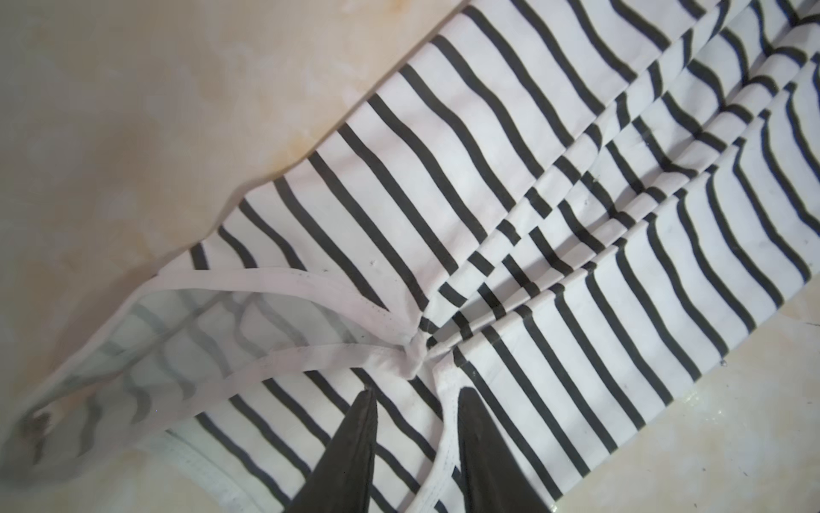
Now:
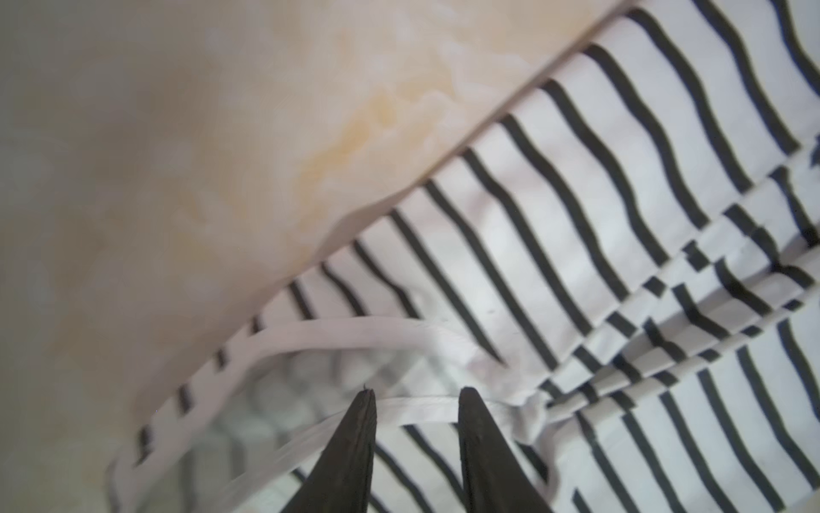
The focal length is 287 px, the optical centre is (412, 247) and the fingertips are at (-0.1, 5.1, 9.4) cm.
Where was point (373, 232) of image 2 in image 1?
[258, 195]
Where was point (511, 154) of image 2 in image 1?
[378, 124]
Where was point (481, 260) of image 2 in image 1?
[358, 216]
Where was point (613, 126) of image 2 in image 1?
[456, 95]
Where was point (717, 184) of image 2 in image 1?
[547, 140]
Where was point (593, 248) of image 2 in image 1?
[453, 197]
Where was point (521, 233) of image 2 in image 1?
[391, 189]
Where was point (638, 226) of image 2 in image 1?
[488, 177]
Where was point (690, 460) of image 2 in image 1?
[563, 387]
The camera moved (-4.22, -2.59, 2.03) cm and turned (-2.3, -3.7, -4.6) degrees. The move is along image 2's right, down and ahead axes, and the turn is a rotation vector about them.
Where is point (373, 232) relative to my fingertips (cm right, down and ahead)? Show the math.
Match in image 1: (258, 195)
Lens distortion: small
Without the rotation = (258, 195) rotated by (2.3, 3.7, 4.6) degrees = (285, 174)
Disparity in x = 285 - 373 = -88 px
Pixels from centre = 285 - 412 = -127 px
Depth = (focal length * move right - pixels from centre * move ahead) / disparity = (287 * (-4.22) - (-127) * 2.03) / (-88) = (-1211.14 - (-257.81)) / (-88) = -953.33 / (-88) = 10.8 cm
Right of the camera = (x - centre x) * depth / focal length = (373 - 412) * 10.8 / 287 = -1.5 cm
Down from the camera = (y - centre y) * depth / focal length = (232 - 247) * 10.8 / 287 = -0.6 cm
From the fingertips = (right, down, depth) - fingertips = (-1.5, -0.6, 10.8) - (-0.1, 5.1, 9.4) = (-1.4, -5.7, 1.4) cm
Between the fingers? no
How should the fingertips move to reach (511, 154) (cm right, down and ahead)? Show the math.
Match in image 1: (378, 124)
Lens distortion: small
Without the rotation = (378, 124) rotated by (2.3, 3.7, 4.6) degrees = (407, 109)
Disparity in x = 407 - 511 = -104 px
Pixels from centre = 407 - 412 = -5 px
Depth = (focal length * move right - pixels from centre * move ahead) / disparity = (287 * (-4.22) - (-5) * 2.03) / (-104) = (-1211.14 - (-10.15)) / (-104) = -1200.99 / (-104) = 11.5 cm
Right of the camera ≈ 4.0 cm
Down from the camera ≈ -3.5 cm
From the fingertips = (right, down, depth) - fingertips = (4.0, -3.5, 11.5) - (-0.1, 5.1, 9.4) = (4.1, -8.6, 2.1) cm
Between the fingers? no
